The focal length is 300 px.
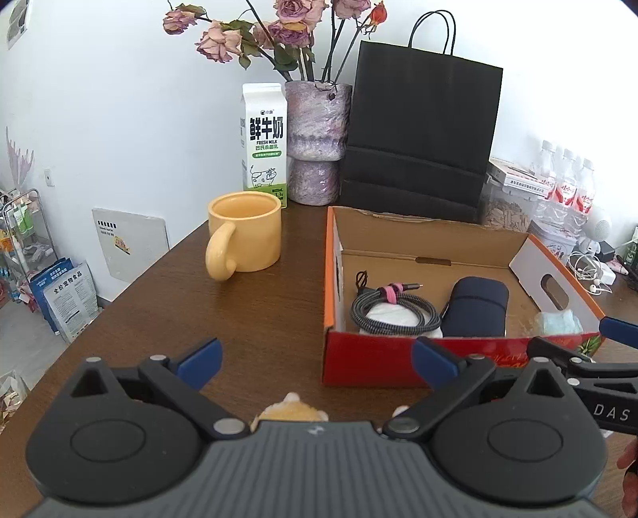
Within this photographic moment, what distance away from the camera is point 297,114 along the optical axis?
474 millimetres

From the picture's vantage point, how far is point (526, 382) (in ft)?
0.22

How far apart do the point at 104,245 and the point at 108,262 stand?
0.09 m

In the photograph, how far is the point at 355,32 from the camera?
0.46 metres

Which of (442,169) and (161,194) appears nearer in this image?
(442,169)

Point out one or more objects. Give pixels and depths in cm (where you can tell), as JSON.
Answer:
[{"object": "yellow mug", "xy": [243, 235], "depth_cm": 34.2}, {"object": "yellow plush toy", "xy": [291, 411], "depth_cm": 16.4}, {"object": "coiled grey braided cable", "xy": [395, 313]}, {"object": "open cardboard box", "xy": [332, 279], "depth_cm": 25.2}, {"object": "navy pouch", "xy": [477, 307], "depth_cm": 28.1}]

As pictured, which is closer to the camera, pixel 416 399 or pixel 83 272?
pixel 416 399

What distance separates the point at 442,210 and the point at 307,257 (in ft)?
0.90

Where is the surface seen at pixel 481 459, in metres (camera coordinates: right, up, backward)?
(0.032, -0.038, -0.043)

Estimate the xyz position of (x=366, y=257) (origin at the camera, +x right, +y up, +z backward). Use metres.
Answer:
(0.070, 0.013, -0.421)

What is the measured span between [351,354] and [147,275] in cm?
29.7

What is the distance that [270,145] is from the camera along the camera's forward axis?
479mm

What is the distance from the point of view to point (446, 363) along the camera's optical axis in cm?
10.0

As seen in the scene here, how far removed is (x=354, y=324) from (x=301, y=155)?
0.34m

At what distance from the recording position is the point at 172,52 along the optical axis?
558 millimetres

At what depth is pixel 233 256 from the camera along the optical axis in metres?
0.36

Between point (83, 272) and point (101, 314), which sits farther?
point (83, 272)

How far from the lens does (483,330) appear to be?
0.25 metres
